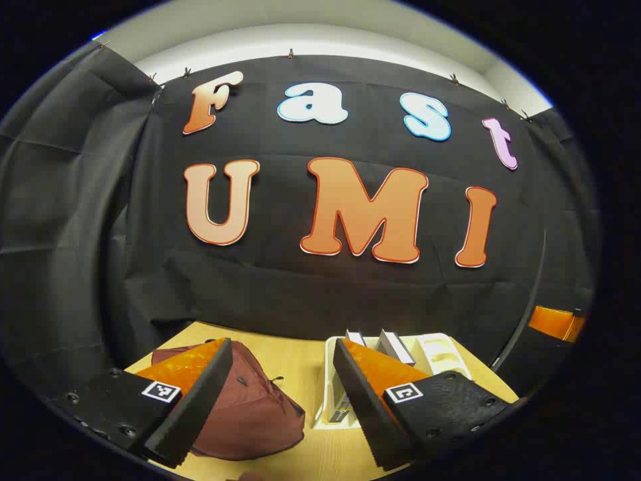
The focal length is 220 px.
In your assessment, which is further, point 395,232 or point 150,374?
point 395,232

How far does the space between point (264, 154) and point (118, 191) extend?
57.3cm

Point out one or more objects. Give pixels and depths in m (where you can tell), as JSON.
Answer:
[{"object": "dark red fabric schoolbag", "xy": [248, 407]}, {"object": "desk", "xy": [294, 364], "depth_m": 0.606}, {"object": "bookshelf", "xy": [442, 351], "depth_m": 0.459}]

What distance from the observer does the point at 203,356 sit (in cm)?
9.6

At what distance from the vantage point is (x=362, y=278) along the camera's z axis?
0.695 metres

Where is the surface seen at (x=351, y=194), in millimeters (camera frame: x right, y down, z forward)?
(99, -161, 643)

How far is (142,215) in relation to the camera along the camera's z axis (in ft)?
1.972

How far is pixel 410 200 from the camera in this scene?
0.639m

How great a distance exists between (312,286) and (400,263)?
1.020ft

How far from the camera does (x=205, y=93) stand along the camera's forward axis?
1.934 ft

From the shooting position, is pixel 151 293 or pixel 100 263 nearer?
pixel 100 263

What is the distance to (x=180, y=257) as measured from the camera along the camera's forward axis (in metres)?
0.694

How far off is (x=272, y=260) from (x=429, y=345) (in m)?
0.585

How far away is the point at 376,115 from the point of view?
61.5 centimetres

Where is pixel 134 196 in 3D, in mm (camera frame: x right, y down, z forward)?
(-684, -200, 561)

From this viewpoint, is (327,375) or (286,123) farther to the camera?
(286,123)

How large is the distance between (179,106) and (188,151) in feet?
0.930

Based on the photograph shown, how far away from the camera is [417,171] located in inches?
24.62
